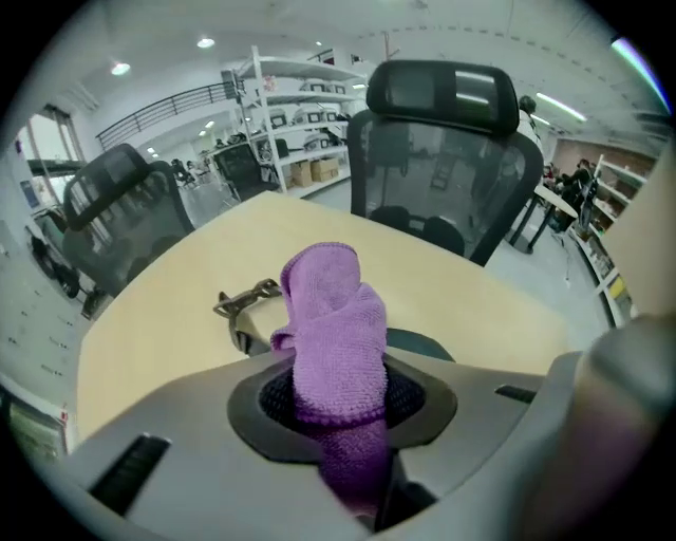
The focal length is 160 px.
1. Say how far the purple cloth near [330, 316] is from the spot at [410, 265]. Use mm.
roughly 231 mm
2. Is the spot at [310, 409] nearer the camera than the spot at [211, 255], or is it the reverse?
The closer one is the spot at [310, 409].
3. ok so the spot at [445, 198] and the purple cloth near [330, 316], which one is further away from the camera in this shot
the spot at [445, 198]
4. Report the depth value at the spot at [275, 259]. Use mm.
Estimated at 316 mm.
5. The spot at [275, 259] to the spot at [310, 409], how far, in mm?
About 291 mm, straight-line.
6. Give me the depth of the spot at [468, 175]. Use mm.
Looks like 280 mm.
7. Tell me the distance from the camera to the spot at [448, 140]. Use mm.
About 267 mm.
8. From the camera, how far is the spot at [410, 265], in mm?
The spot at [410, 265] sits about 275 mm away.
